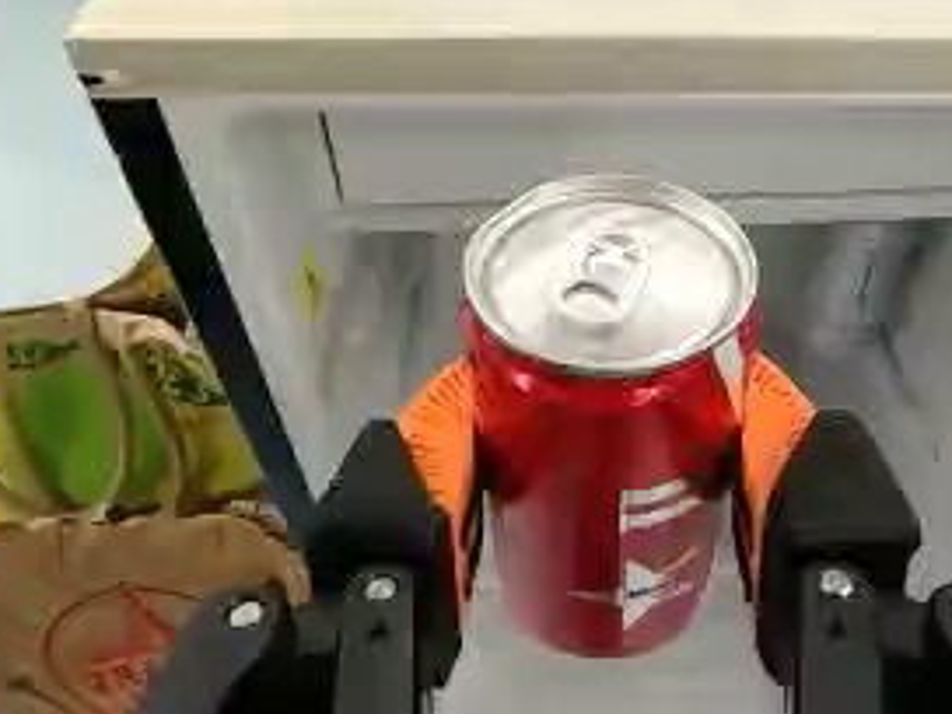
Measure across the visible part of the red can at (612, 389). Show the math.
Real size ≈ 12.1 cm
Edges: (612, 176), (612, 656)
Size in pixels = 656 - 176 = 480 px
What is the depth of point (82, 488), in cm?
93.9
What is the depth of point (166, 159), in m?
0.280
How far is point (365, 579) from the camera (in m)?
0.125
